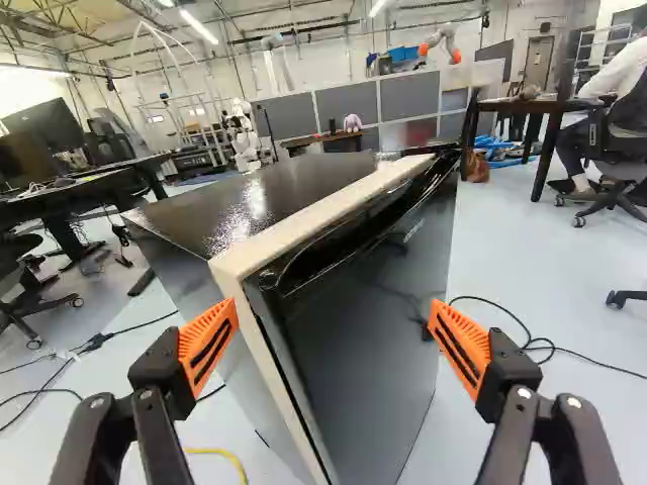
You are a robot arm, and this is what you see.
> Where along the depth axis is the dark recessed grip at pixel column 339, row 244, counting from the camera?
227 mm
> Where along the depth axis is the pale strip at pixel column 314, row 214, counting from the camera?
264 mm
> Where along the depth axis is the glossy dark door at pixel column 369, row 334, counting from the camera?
303 mm
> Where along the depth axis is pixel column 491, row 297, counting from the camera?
1197 mm
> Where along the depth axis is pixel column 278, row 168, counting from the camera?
541 mm
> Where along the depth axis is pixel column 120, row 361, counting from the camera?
1168 mm
